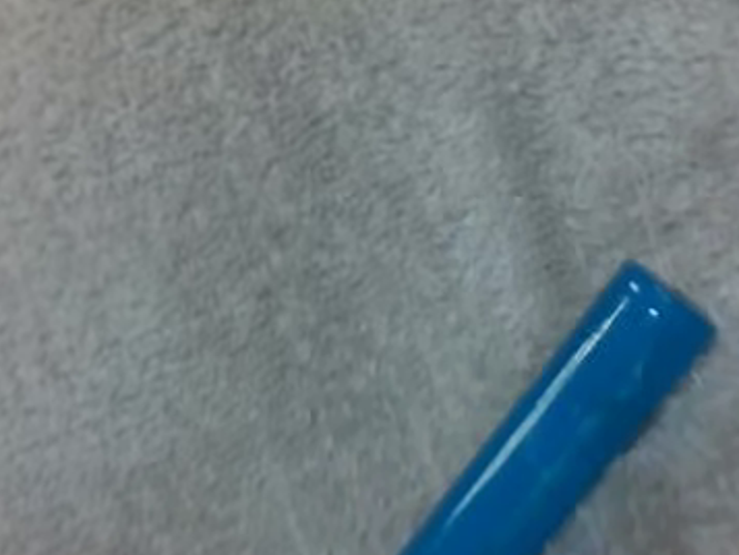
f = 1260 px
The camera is twenty centimetres above the table.
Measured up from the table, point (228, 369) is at zero centimetres.
